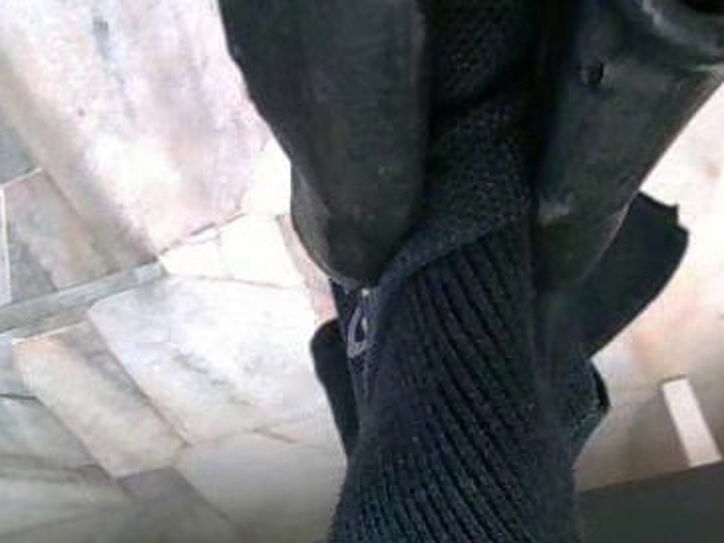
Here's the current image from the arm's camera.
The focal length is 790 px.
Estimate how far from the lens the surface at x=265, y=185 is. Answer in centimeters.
around 87.0 cm
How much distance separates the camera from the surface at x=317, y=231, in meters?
around 0.078 m
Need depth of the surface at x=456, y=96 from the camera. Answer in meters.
around 0.069 m
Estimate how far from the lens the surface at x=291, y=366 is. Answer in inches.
around 40.8 in
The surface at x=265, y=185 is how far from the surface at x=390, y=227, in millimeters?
around 809 mm
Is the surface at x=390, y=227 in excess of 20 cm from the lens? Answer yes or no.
no
